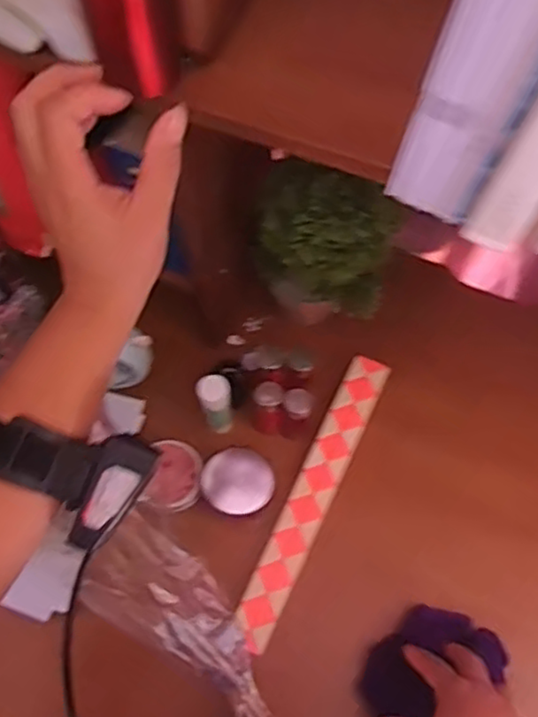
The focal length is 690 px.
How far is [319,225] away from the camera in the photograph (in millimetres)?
524

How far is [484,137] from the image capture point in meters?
0.33

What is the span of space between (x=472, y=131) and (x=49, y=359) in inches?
9.68

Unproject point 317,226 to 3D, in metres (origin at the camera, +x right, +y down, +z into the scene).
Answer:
(0.036, -0.098, 0.524)

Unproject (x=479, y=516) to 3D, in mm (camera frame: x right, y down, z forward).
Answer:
(215, 162, 704)

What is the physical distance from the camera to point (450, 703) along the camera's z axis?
1.592 ft

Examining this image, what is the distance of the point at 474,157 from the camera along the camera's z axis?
1.103 feet

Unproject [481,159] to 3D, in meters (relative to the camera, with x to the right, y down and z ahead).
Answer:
(0.101, -0.094, 0.335)

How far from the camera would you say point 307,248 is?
0.54 m

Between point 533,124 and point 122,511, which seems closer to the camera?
point 533,124

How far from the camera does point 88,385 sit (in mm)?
391

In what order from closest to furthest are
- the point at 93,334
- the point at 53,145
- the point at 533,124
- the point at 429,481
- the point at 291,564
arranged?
1. the point at 533,124
2. the point at 53,145
3. the point at 93,334
4. the point at 291,564
5. the point at 429,481

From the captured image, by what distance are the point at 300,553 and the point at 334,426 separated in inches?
4.99

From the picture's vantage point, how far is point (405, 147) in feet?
1.17

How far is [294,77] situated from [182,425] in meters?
0.35

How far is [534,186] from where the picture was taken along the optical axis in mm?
332

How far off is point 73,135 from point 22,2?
115 mm

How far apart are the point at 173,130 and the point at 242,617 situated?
41.8cm

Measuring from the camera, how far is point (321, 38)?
16.93 inches

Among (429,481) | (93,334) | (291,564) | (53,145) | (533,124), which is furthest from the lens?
(429,481)

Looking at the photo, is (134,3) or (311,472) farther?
(311,472)

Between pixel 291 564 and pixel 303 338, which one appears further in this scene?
pixel 303 338
